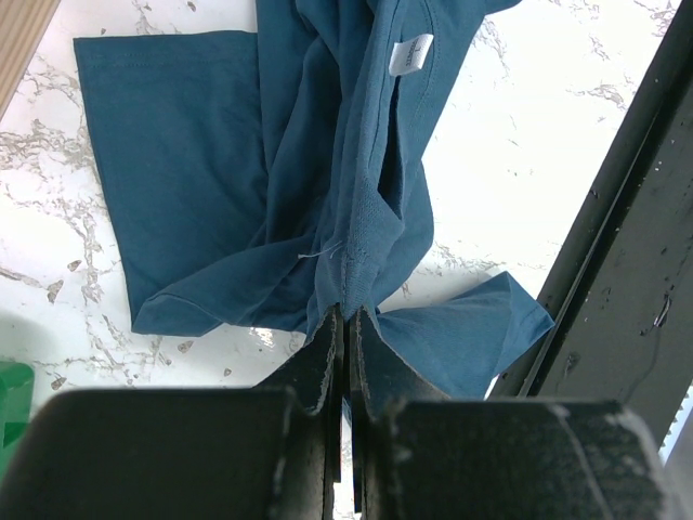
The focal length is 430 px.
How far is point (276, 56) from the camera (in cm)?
28.2
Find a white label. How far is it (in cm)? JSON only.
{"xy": [412, 52], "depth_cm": 16.1}
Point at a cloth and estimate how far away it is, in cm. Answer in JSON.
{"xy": [217, 163], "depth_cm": 28.5}
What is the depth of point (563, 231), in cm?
32.5
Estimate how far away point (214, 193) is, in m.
0.286
